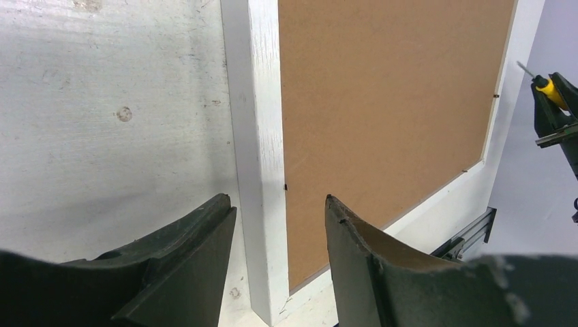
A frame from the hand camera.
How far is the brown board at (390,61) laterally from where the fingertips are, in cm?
Right 8.4 cm.

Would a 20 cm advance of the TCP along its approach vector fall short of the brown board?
No.

